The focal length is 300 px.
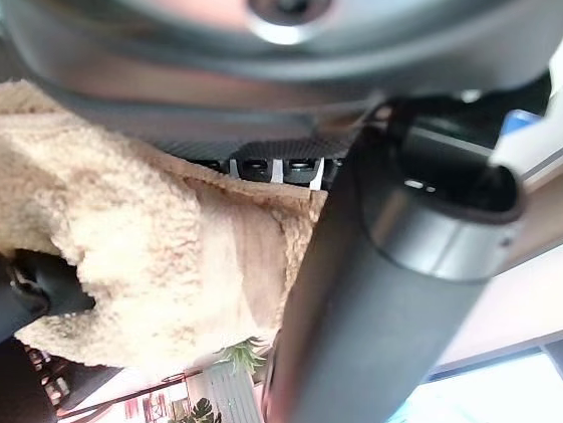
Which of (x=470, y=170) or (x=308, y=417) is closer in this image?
(x=470, y=170)

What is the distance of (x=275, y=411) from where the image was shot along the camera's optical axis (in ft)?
0.28

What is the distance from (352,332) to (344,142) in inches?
1.68

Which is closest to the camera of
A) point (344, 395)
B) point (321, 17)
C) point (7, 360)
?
point (321, 17)

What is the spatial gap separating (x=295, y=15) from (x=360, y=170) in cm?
2.6

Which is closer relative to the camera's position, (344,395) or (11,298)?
(344,395)

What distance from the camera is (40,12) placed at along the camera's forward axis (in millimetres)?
42

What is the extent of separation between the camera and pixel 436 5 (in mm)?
42

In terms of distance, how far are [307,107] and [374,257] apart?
0.096ft

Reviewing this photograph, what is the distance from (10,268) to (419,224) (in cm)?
12.8

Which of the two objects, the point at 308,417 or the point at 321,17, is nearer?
the point at 321,17

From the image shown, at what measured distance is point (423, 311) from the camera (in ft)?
0.17

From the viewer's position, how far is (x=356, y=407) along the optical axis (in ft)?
0.23

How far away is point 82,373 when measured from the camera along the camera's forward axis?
15.7 cm

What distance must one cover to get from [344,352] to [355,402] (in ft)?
0.06

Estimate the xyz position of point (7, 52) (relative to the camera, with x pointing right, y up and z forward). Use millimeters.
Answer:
(-191, 110, 217)

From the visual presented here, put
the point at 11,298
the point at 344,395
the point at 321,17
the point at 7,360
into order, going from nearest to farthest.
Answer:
the point at 321,17, the point at 344,395, the point at 11,298, the point at 7,360

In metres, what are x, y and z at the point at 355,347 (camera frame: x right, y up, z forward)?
(0.015, -0.028, 0.060)

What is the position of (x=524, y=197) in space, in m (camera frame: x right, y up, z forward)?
(0.042, 0.002, 0.052)

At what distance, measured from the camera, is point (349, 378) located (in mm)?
64

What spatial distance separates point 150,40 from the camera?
4.5 cm

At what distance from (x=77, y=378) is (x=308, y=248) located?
165mm

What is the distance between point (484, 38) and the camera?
44 millimetres
